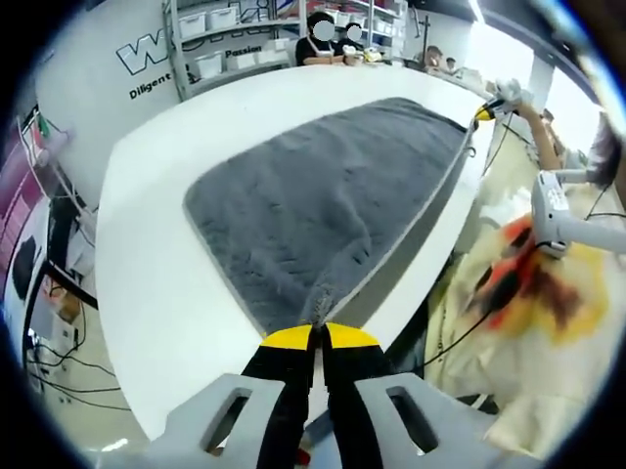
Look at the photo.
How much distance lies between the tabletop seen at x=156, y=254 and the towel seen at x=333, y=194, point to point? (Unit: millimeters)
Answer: 248 millimeters.
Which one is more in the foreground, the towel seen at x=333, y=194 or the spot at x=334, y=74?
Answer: The towel seen at x=333, y=194.
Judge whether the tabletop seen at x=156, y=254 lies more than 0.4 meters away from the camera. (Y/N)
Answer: N.
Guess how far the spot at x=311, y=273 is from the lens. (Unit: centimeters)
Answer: 19.5 centimeters.
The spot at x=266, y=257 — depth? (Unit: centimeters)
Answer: 20.7 centimeters.
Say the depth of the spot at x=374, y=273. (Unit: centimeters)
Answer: 19.5 centimeters.
